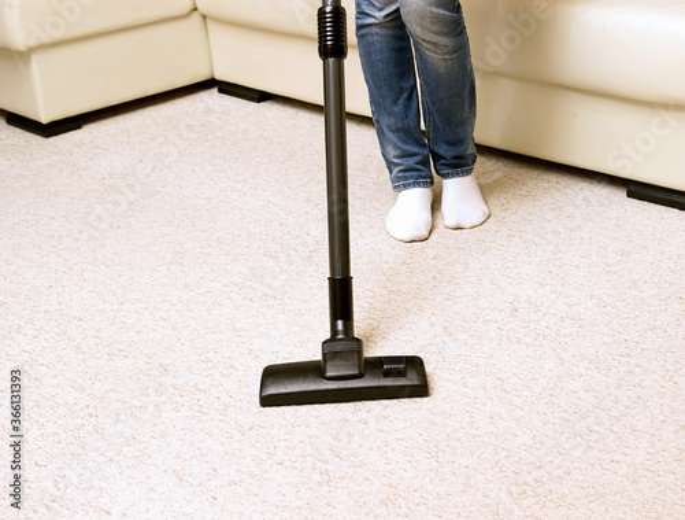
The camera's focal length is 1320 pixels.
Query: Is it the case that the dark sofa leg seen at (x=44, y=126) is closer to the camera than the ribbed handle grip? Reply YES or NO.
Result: NO
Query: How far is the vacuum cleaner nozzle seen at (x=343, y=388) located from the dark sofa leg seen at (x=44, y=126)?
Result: 1.46 m
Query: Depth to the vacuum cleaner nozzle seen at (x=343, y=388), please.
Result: 2.15 m
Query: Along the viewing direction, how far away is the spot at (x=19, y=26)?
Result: 3.06 m
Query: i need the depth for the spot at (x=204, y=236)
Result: 2.70 m
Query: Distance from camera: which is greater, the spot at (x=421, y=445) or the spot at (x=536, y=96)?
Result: the spot at (x=536, y=96)
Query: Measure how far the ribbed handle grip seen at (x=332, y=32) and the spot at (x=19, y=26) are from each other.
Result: 1.22 m
